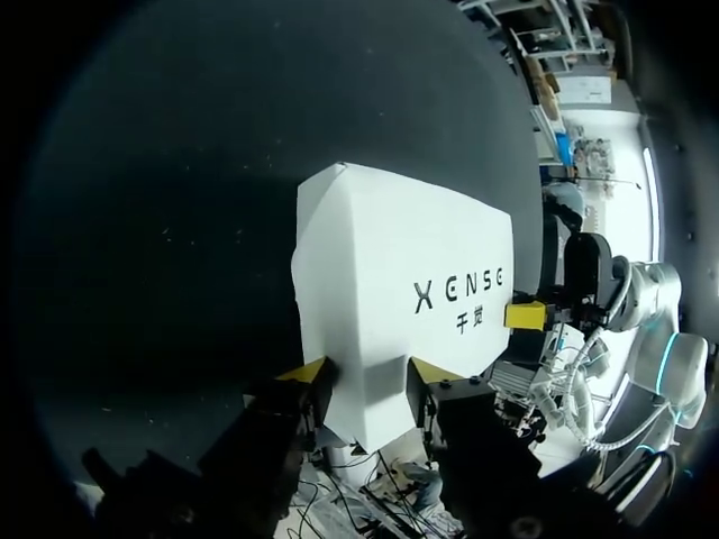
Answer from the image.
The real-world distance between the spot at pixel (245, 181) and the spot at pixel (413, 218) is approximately 88 millimetres.
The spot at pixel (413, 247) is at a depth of 116 millimetres.
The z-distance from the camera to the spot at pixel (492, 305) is 186 millimetres.
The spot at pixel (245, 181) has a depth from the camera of 99 millimetres.
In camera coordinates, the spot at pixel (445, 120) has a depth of 193 millimetres.
